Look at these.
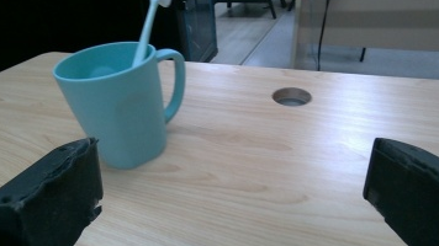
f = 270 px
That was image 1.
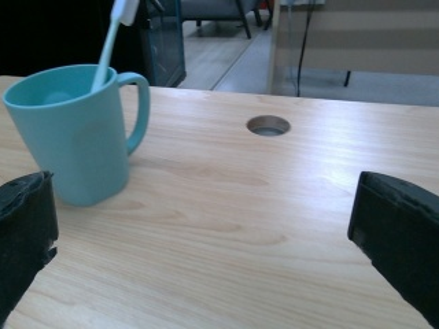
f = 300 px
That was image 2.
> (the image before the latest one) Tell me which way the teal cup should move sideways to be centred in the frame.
right
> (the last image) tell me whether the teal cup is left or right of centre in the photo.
left
